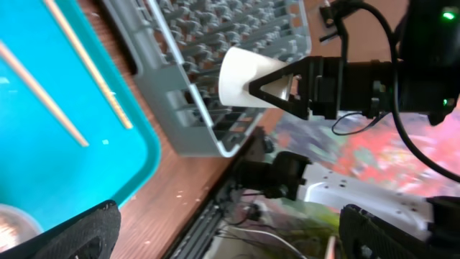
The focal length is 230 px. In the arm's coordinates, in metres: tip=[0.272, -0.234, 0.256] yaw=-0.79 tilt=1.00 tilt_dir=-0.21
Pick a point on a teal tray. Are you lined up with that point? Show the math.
Teal tray: at (61, 176)
Spot straight below the gripper: (38, 161)
Error right in the picture ≈ 0.022 m
Error up in the picture ≈ -0.019 m
Picture right, in the arm's axes = (cos(yaw), sin(yaw)) = (cos(-0.79), sin(-0.79)) = (0.704, -0.710)
Picture up, in the arm's axes = (-sin(yaw), cos(yaw)) = (0.710, 0.704)
Move = error right * picture right + error up * picture up = 0.022 * (0.704, -0.710) + (-0.019) * (0.710, 0.704) = (0.002, -0.029) m
Goal = tip + move = (0.272, -0.234) + (0.002, -0.029) = (0.274, -0.263) m
Length of the move = sqrt(0.002^2 + (-0.029)^2) = 0.029 m
Lined up (within 0.02 m)? 0.029 >= 0.02, so no
